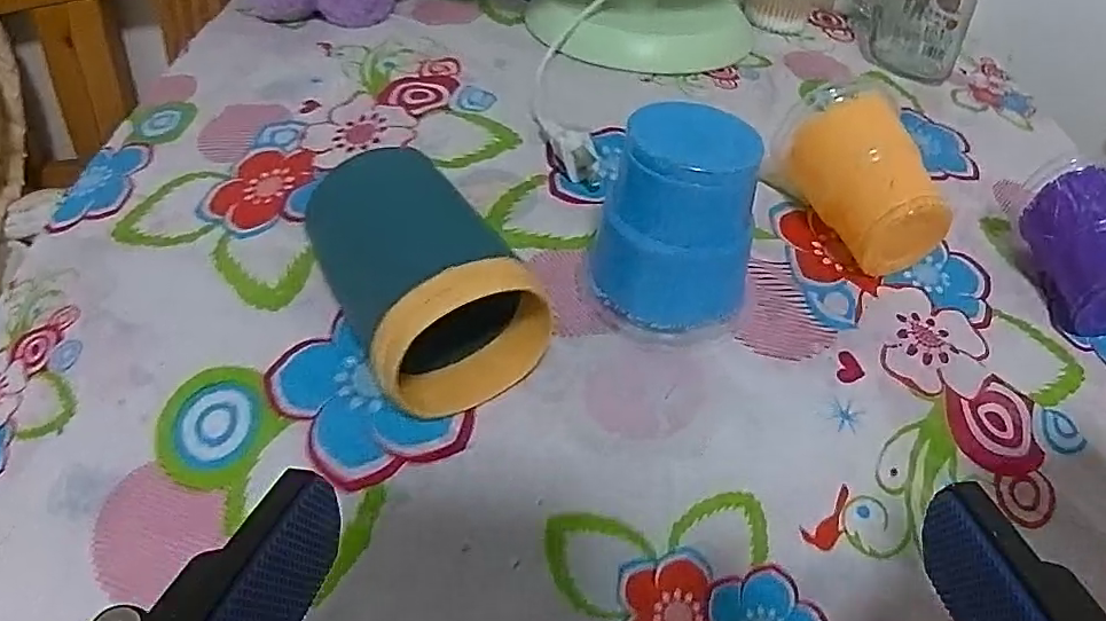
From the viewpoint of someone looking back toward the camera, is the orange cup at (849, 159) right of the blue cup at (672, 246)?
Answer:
no
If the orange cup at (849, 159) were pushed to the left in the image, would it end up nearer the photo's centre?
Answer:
yes
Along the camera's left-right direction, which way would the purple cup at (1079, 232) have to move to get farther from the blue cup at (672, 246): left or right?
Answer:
right
